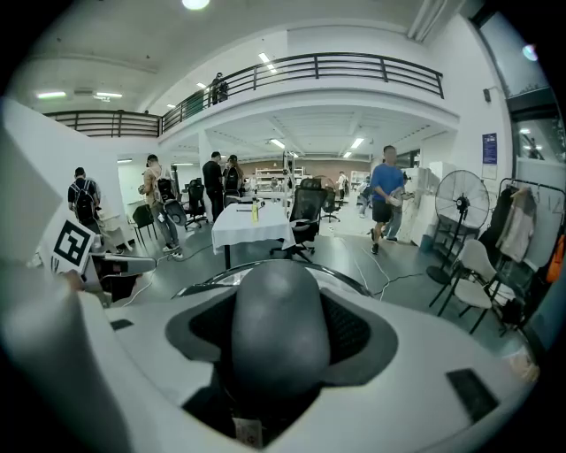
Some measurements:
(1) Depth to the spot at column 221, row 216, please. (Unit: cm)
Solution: roughly 130.6 centimeters
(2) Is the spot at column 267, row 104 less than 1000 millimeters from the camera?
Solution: no
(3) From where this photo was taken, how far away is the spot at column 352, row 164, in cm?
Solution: roughly 466.8 centimeters
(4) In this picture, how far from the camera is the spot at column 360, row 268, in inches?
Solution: roughly 61.8 inches
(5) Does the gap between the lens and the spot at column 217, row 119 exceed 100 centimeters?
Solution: yes
